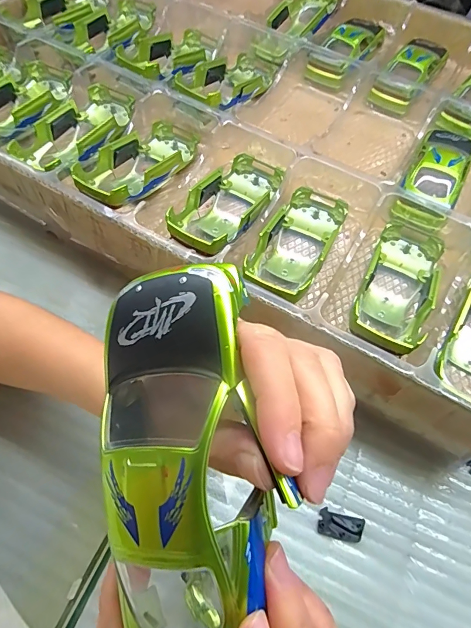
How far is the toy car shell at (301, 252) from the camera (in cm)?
33.4
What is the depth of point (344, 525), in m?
0.289
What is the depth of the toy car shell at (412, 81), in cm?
44.8
